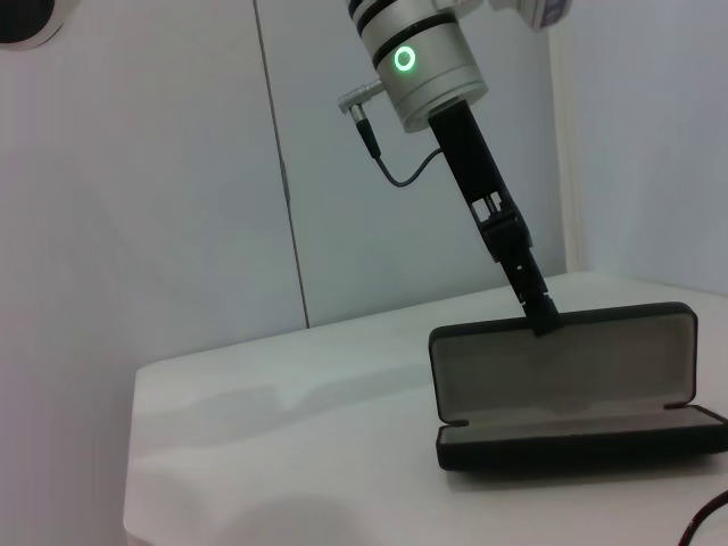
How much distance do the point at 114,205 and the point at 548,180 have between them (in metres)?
0.53

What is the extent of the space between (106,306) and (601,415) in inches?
20.91

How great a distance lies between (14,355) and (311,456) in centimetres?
41.2

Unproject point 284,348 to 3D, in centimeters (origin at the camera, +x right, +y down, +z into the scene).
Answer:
(-9.4, 7.8, 74.5)

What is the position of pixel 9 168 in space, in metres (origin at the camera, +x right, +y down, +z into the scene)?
(-0.356, -0.106, 0.684)

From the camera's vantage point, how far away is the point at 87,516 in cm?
77.4

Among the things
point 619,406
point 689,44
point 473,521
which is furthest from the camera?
point 689,44

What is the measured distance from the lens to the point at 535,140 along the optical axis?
0.88m

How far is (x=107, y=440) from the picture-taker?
2.510 ft

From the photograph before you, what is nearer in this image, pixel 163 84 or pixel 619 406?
pixel 619 406

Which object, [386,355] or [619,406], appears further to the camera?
[386,355]

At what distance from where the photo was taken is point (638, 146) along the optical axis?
2.531 feet

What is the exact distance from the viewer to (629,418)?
16.44 inches

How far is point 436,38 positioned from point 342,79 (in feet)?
1.32

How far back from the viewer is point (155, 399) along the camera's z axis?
631mm

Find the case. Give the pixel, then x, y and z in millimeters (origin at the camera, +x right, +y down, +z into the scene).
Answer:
(569,388), at (122, 70, 429)

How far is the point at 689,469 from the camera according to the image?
0.39 m

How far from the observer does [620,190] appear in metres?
0.82
